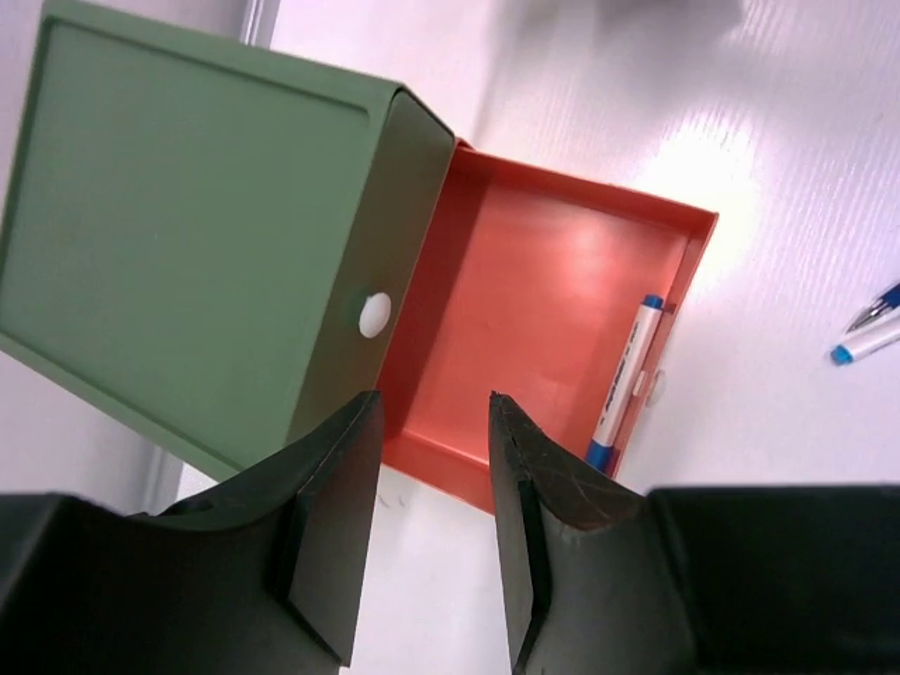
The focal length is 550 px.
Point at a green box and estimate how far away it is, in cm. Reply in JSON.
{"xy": [217, 196], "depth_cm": 24.0}
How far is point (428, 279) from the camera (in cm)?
35.8
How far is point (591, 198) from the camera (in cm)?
31.3
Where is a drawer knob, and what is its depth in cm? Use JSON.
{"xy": [376, 310], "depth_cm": 24.7}
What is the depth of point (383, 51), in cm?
44.7
